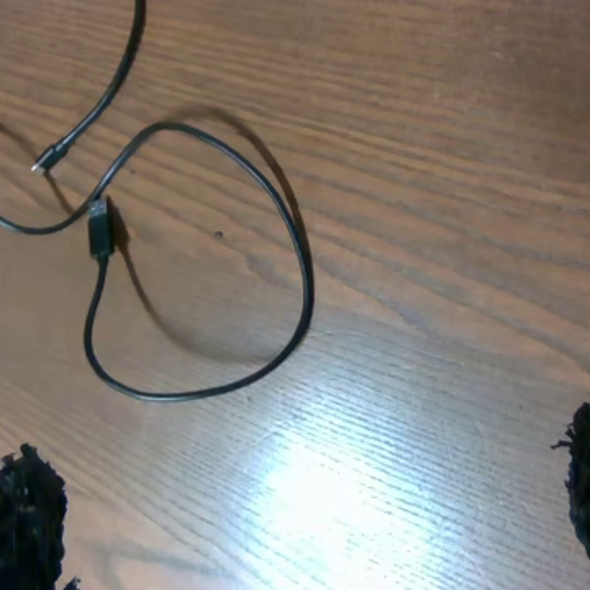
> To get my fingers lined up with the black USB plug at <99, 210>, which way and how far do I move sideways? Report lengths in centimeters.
Left 12.7cm
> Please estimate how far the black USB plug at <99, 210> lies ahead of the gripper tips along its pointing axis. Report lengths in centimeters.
26.1cm
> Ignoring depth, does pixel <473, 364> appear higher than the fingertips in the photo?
Yes
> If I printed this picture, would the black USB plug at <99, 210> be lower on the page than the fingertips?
No
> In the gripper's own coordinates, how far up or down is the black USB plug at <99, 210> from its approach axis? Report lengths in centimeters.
Down 2.3cm
